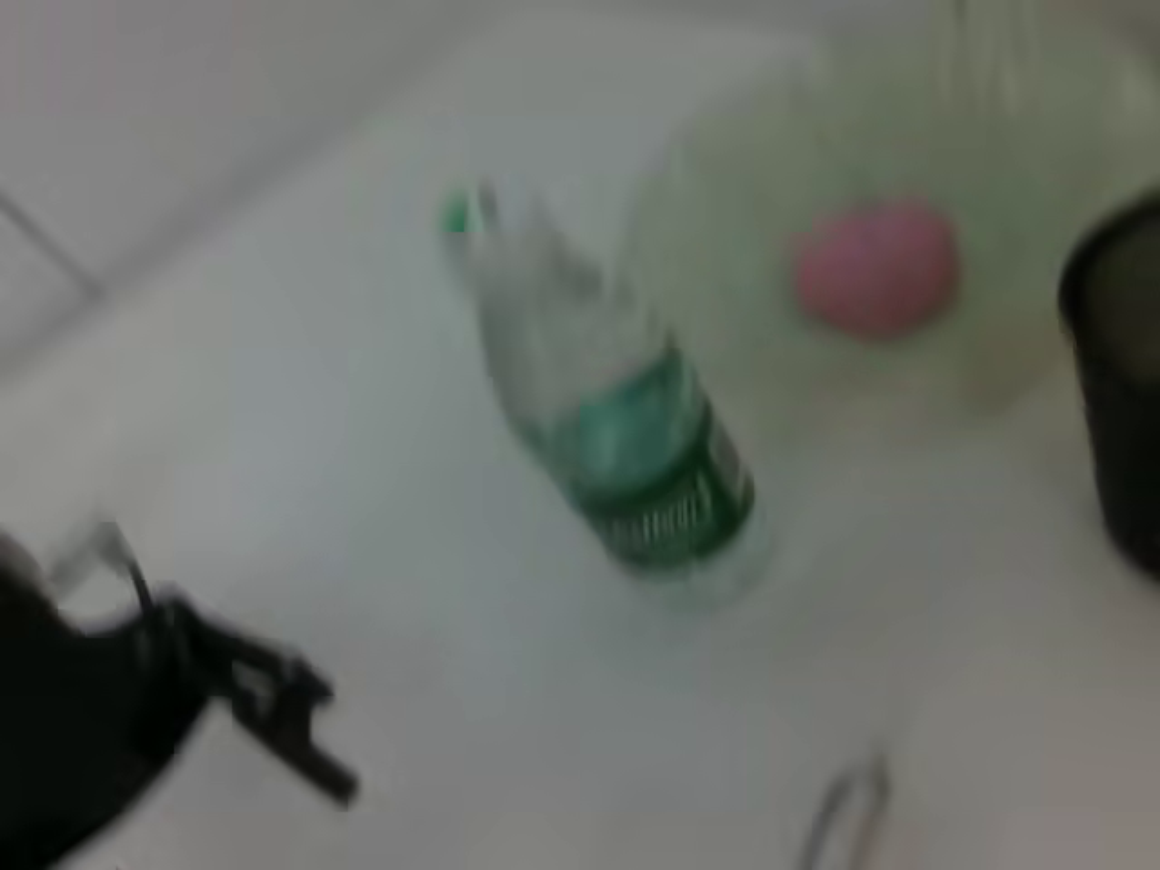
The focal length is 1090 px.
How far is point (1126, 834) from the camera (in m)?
0.293
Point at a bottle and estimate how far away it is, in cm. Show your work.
Location: (599, 390)
Edges: (530, 446), (670, 337)
Size in pixels = √((670 - 530)² + (446 - 337)²) = 177 px
Actual size ≈ 5.4 cm
Depth = focal length · actual size / size in pixels = 1090 · 5.4 / 177 = 33.3 cm
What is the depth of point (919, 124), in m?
0.500
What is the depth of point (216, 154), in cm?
78.2
